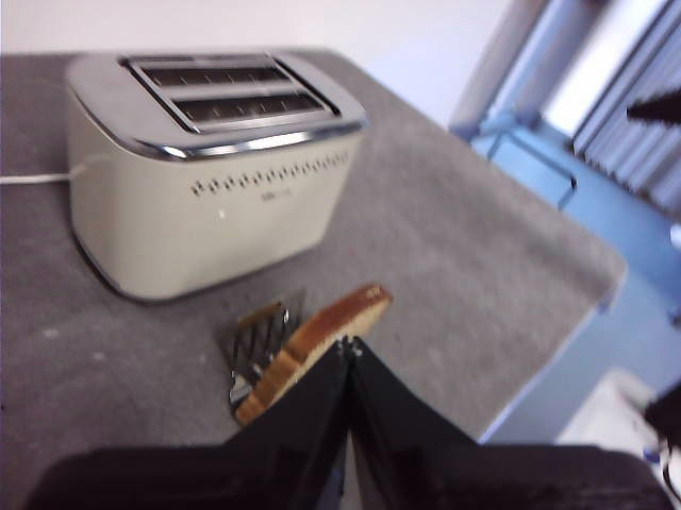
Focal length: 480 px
the fingertips are the origin. camera axes are x right, y down, z forward. where is the bread, in mm?

(5, 12, 192)

what's the x/y/z offset of the toaster from the fingertips in mm? camera axes: x right, y down, z forward

(-100, -97, 222)

